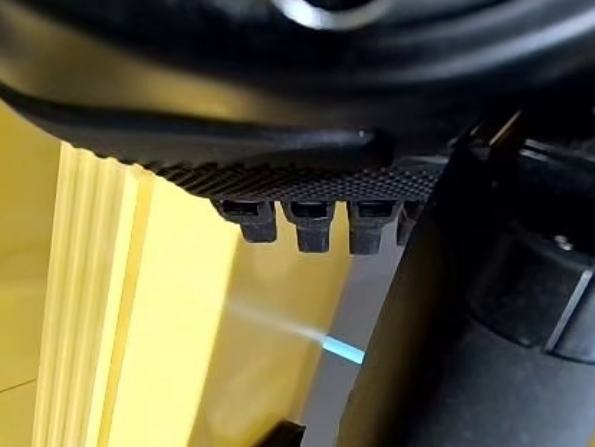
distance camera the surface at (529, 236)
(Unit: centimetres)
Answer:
approx. 5.3cm
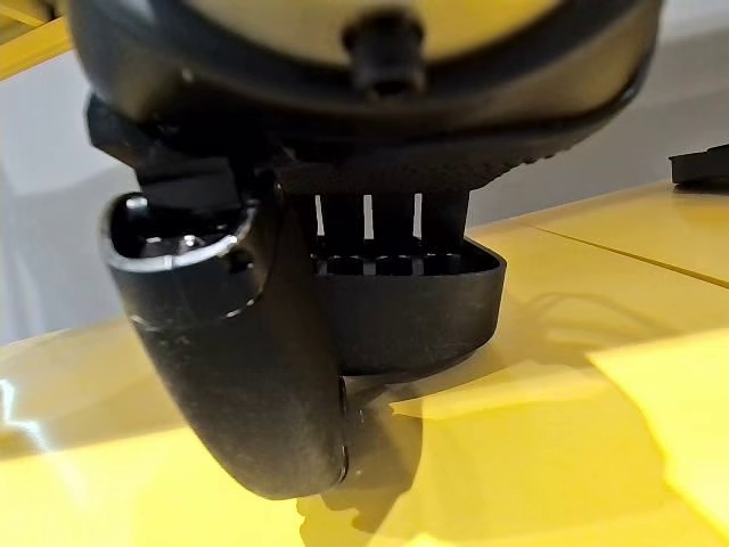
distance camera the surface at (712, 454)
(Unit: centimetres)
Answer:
approx. 6.4cm
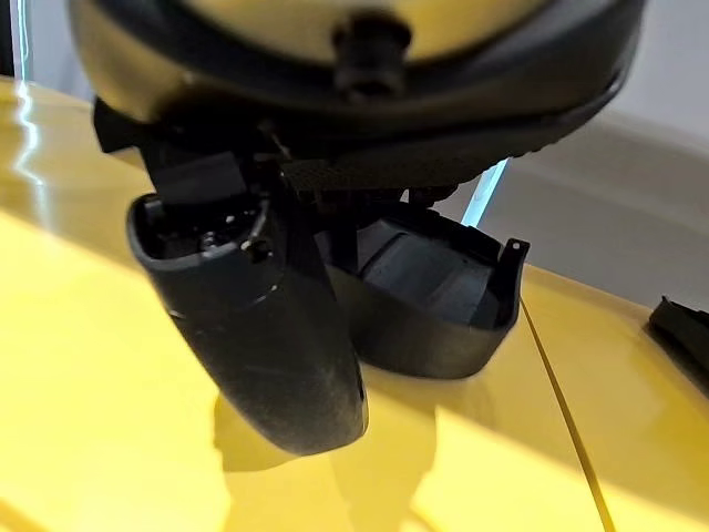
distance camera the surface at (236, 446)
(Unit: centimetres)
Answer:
approx. 9.9cm
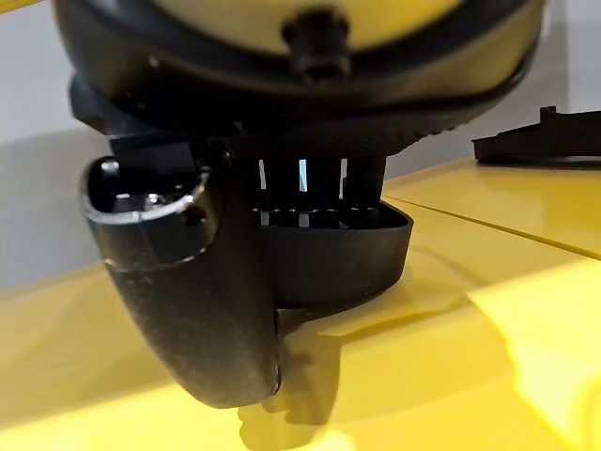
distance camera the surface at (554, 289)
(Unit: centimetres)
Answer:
approx. 10.1cm
